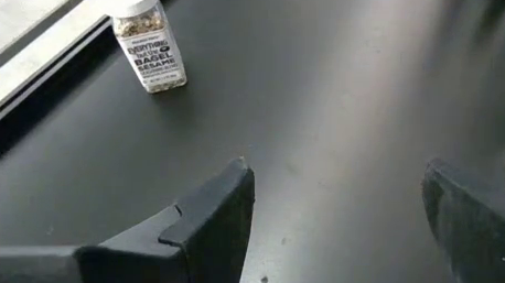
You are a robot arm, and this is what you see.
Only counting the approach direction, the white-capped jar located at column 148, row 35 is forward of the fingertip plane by 22 cm.
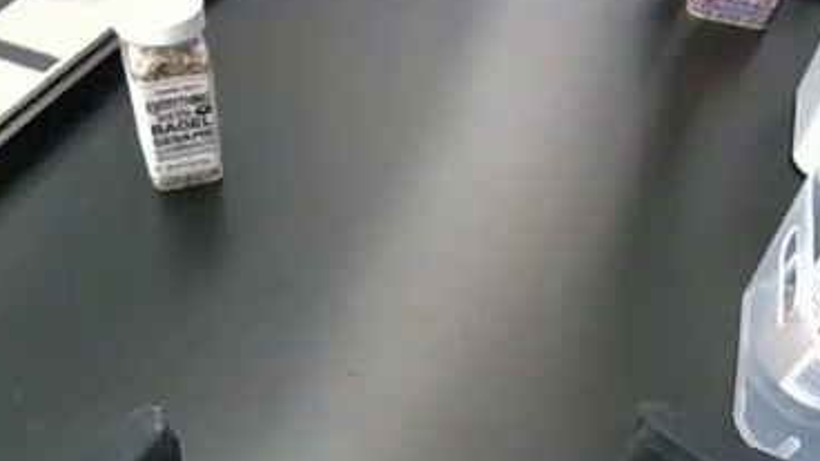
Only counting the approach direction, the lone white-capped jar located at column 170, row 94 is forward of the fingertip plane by 30 cm.
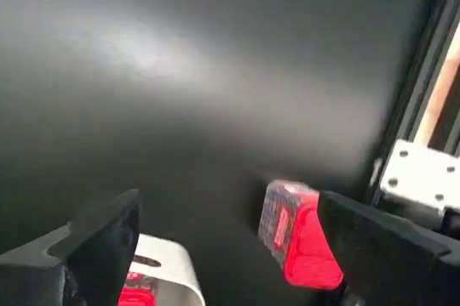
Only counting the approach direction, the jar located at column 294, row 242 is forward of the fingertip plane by 8 cm.
